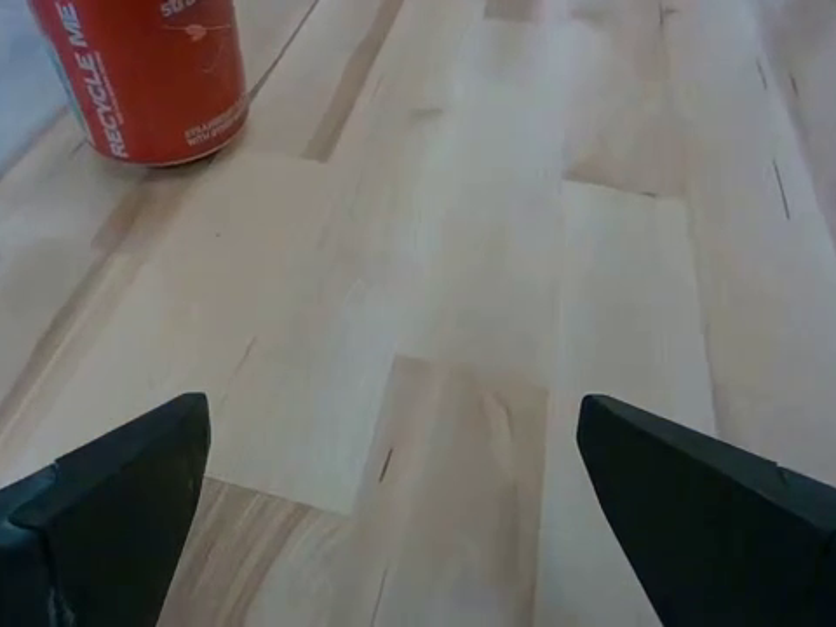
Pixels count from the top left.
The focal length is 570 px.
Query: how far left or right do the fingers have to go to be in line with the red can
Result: left 7.3 centimeters
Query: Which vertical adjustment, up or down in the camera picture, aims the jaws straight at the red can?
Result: up
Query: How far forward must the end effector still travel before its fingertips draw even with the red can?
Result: around 9.9 centimeters
